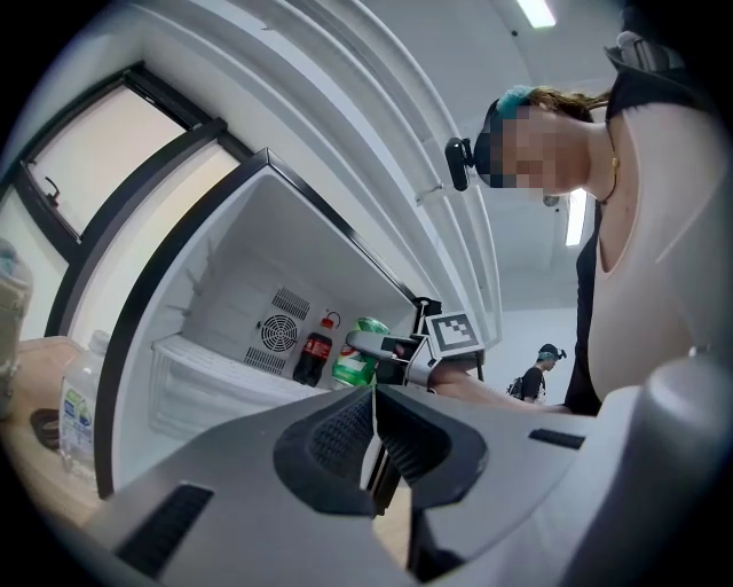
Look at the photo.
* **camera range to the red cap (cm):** 40.7
